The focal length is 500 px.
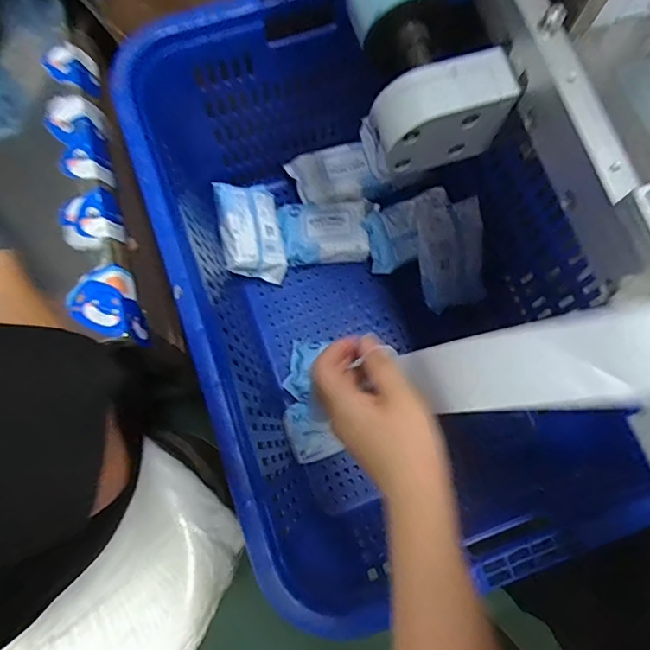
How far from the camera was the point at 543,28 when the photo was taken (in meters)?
0.336

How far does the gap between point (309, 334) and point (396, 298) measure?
0.549 ft

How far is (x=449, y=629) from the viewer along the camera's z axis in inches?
11.93

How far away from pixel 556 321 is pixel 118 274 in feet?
1.423

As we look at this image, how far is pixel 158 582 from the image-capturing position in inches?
24.77

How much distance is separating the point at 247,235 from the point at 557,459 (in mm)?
559

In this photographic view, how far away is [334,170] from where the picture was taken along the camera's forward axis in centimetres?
88.2

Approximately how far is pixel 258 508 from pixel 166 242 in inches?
11.49

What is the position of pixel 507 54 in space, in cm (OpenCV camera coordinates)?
(13.5, -20.0, 37.2)

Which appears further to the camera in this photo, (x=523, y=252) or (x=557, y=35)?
(x=523, y=252)

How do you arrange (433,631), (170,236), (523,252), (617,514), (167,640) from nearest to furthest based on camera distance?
(433,631), (617,514), (170,236), (167,640), (523,252)

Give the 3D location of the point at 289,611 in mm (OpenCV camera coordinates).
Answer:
(-32, 260, 457)

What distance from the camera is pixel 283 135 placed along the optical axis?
2.739 ft

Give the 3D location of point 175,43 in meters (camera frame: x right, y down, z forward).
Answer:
(-0.181, -0.341, 0.612)

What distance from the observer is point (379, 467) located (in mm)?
340

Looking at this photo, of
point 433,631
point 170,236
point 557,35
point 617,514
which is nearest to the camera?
point 433,631

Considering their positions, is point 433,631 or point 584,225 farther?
point 584,225

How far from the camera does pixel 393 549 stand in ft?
1.074

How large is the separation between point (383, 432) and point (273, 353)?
54.8cm

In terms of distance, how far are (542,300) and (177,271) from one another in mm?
502

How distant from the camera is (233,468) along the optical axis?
0.499 m

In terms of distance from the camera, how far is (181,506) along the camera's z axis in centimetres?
65.7

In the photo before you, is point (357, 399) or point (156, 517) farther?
point (156, 517)
